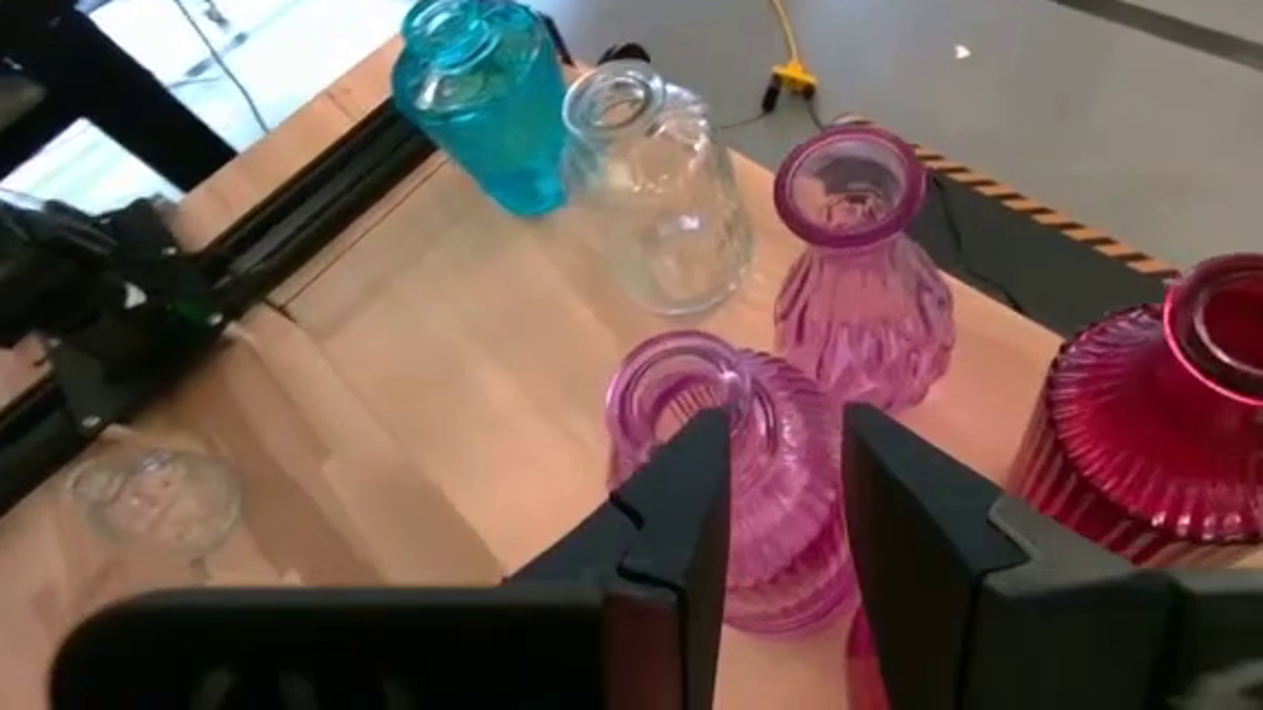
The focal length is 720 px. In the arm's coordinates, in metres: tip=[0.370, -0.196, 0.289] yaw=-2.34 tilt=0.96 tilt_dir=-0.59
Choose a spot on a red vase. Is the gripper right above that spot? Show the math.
Red vase: pixel (1224, 388)
Spot straight below the gripper: (862, 617)
Error right in the picture ≈ 0.072 m
Error up in the picture ≈ 0.013 m
Picture right, in the arm's axes = (cos(yaw), sin(yaw)) = (cos(-2.34), sin(-2.34)) = (-0.696, -0.718)
Picture up, in the arm's axes = (-sin(yaw), cos(yaw)) = (0.718, -0.696)
Move = error right × picture right + error up × picture up = 0.072 × (-0.696, -0.718) + 0.013 × (0.718, -0.696) = (-0.041, -0.061) m
Target = tip + move = (0.370, -0.196) + (-0.041, -0.061) = (0.329, -0.257) m
Length of the move = √((-0.041)² + (-0.061)²) = 0.073 m
Lined up (within 0.02 m)? 0.073 ≥ 0.02, so no
